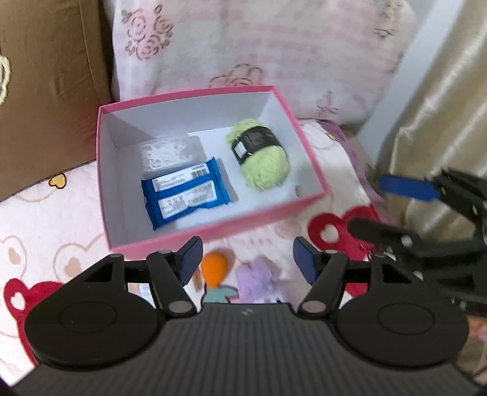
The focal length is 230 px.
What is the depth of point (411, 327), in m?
0.042
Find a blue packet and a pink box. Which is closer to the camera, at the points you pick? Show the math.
Blue packet: pixel (171, 196), depth: about 32.6 cm
Pink box: pixel (207, 114), depth: about 36.9 cm
Depths: 32.6 < 36.9
Answer: blue packet
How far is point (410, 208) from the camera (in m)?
0.682
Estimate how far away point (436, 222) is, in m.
0.564
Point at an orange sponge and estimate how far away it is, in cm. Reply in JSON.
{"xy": [213, 264], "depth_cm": 29.3}
